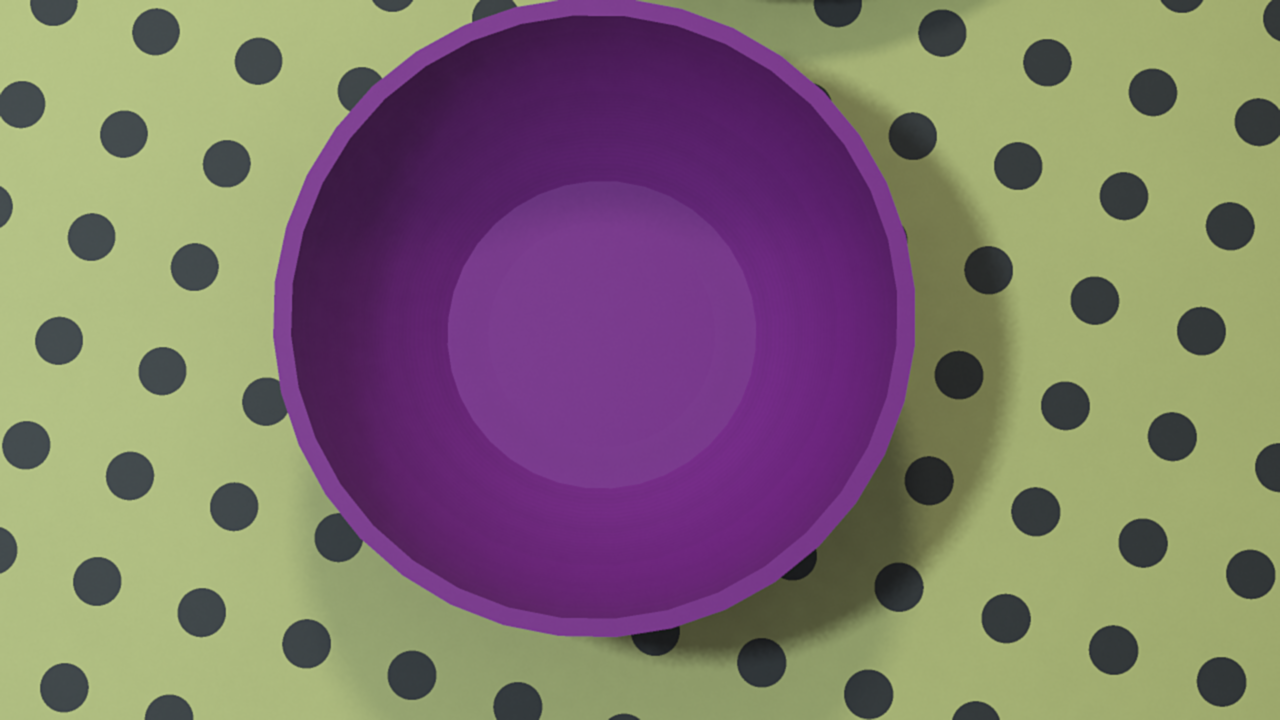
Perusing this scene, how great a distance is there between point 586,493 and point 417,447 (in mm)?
32

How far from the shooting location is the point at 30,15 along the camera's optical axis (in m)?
0.428

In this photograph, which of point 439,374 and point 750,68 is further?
point 439,374

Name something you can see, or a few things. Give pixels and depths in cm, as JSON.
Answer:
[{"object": "bowl", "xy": [594, 317], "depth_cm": 41.7}]

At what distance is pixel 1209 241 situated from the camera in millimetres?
420

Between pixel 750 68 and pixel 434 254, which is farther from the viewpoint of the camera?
pixel 434 254

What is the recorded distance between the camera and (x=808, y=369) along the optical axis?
1.333ft

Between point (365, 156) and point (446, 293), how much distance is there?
3.5cm

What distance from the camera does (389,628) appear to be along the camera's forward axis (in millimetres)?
417

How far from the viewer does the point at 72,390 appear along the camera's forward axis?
0.422 metres

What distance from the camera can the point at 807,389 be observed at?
1.330ft

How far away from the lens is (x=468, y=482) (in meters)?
0.408

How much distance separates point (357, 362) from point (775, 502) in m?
0.076

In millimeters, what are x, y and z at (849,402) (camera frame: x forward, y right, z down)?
(394, 36, 7)

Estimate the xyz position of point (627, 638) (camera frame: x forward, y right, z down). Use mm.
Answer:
(416, -2, 50)

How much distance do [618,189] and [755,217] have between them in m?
0.026

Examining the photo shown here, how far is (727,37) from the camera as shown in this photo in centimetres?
38.5
